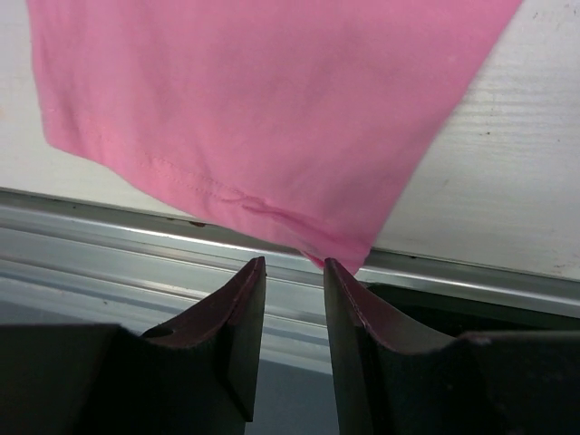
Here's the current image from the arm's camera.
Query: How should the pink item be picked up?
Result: It should be pinched gently at an edge or a raised fold and then lifted slowly.
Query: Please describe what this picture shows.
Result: The picture shows a pink cloth lying on a pale, wood-grained surface, with its lower corner hanging over a metal rail near two dark gripper fingers.
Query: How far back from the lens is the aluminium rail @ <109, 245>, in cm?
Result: 21.5
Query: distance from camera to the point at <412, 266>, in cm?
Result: 17.7
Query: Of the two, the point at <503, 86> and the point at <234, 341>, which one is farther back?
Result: point at <503, 86>
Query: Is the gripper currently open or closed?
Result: The gripper is open, with a gap between its two fingertips.
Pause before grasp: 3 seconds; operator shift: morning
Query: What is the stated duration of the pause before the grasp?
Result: 3 seconds
